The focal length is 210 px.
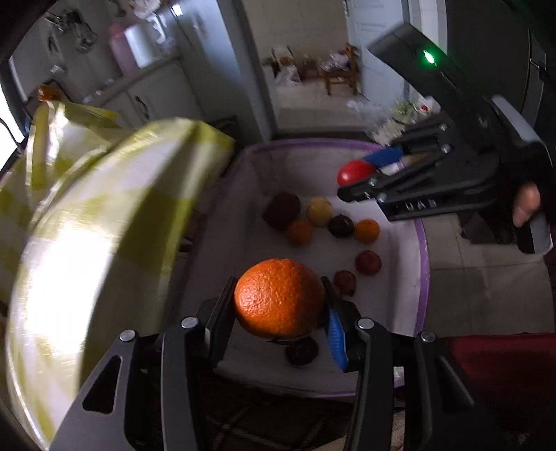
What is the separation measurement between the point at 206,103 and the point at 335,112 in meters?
0.963

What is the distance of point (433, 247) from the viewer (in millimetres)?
688

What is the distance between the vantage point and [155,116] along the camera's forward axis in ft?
2.468

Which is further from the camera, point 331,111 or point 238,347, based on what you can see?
point 331,111

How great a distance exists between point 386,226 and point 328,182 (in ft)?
0.411

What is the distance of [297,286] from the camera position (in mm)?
92

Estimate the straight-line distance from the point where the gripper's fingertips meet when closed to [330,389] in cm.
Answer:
11.8

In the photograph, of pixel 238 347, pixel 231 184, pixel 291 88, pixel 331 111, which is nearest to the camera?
pixel 238 347

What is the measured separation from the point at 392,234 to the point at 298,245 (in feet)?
0.496

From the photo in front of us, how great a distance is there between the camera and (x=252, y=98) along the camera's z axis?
1.039 m

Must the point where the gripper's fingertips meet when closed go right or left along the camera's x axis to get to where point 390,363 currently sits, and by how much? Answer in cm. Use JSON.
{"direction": "right", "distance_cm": 3.8}

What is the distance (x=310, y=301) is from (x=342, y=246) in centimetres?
24.3

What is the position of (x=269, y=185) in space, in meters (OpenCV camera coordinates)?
(-0.018, -0.083, 0.389)

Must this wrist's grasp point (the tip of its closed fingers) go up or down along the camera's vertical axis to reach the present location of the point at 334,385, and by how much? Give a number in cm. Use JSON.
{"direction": "down", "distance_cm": 11.1}

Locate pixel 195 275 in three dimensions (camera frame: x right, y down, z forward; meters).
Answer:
(-0.095, 0.051, 0.227)

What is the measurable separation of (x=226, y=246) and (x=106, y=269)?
0.652 ft

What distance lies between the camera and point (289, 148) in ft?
1.083

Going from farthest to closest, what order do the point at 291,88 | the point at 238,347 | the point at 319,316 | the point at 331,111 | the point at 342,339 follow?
the point at 291,88 > the point at 331,111 > the point at 238,347 > the point at 319,316 > the point at 342,339

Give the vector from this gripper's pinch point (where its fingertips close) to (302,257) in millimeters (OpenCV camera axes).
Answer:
(36, 8, 194)

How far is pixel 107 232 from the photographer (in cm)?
11.4

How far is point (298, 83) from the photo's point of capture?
200.8cm

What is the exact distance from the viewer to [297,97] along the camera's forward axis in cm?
174.3

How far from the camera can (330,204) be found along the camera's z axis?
0.349 metres

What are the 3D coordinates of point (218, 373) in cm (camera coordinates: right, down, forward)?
(-5.9, 13.9, 16.7)

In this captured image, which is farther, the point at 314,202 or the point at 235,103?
the point at 235,103

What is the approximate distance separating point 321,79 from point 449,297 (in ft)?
8.078
